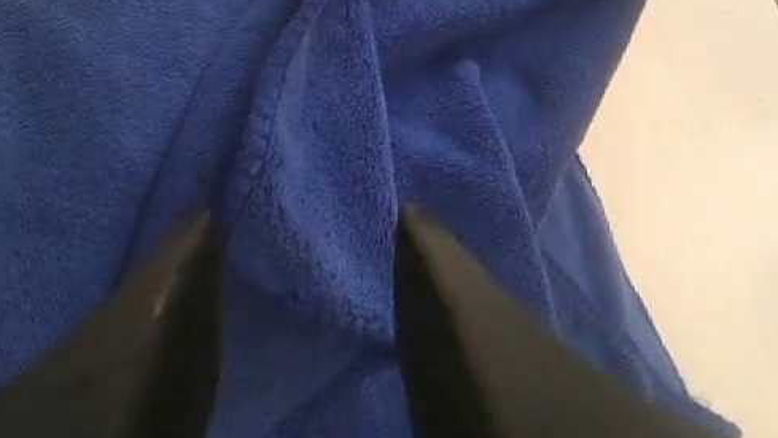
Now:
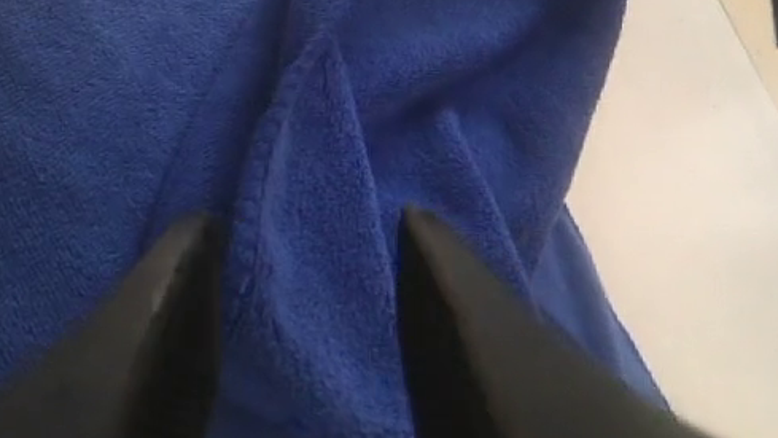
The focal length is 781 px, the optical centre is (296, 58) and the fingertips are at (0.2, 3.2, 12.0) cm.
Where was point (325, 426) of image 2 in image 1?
[319, 302]
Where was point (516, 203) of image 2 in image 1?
[527, 149]
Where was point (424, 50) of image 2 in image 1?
[448, 0]
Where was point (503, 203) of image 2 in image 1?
[514, 146]
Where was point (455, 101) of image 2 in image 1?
[477, 53]
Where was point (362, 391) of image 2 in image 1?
[357, 280]
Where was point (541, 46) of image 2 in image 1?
[567, 10]
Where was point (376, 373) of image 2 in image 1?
[372, 270]
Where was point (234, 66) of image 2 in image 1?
out of view
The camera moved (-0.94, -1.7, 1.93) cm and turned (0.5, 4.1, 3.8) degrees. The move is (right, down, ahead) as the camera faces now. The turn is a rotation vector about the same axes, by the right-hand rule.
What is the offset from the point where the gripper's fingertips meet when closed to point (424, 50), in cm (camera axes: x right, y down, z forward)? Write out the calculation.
In image 1: (448, 0)
Lens distortion: small
Without the rotation = (448, 0) rotated by (-0.5, -4.1, -3.8) degrees = (387, -1)
Disparity in y = -1 - 50 = -51 px
Pixels from centre = -1 - 58 = -59 px
Depth = (focal length * move down - pixels from centre * move ahead) / disparity = (781 * (-1.7) - (-59) * 1.93) / (-51) = (-1327.7 - (-113.87)) / (-51) = -1213.83 / (-51) = 23.8 cm
Right of the camera = (x - centre x) * depth / focal length = (424 - 296) * 23.8 / 781 = 3.9 cm
Down from the camera = (y - centre y) * depth / focal length = (50 - 58) * 23.8 / 781 = -0.2 cm
Offset = (right, down, depth) - fingertips = (3.9, -0.2, 23.8) - (0.2, 3.2, 12.0) = (3.7, -3.4, 11.8) cm
Between the fingers? no
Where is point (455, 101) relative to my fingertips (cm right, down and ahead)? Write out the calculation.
In image 1: (477, 53)
Lens distortion: small
Without the rotation = (477, 53) rotated by (-0.5, -4.1, -3.8) degrees = (419, 50)
Disparity in y = 50 - 101 = -51 px
Pixels from centre = 50 - 58 = -8 px
Depth = (focal length * move down - pixels from centre * move ahead) / disparity = (781 * (-1.7) - (-8) * 1.93) / (-51) = (-1327.7 - (-15.44)) / (-51) = -1312.26 / (-51) = 25.7 cm
Right of the camera = (x - centre x) * depth / focal length = (455 - 296) * 25.7 / 781 = 5.2 cm
Down from the camera = (y - centre y) * depth / focal length = (101 - 58) * 25.7 / 781 = 1.4 cm
Offset = (right, down, depth) - fingertips = (5.2, 1.4, 25.7) - (0.2, 3.2, 12.0) = (5.0, -1.8, 13.7) cm
Between the fingers? no
